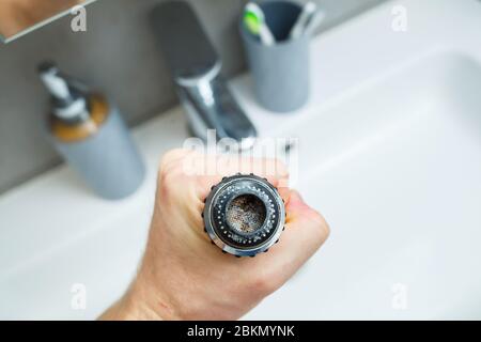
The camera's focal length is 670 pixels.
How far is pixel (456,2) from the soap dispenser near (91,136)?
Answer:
19.1in
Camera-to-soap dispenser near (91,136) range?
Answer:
25.6in
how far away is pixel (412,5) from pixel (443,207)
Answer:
10.2in
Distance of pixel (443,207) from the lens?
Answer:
30.3in
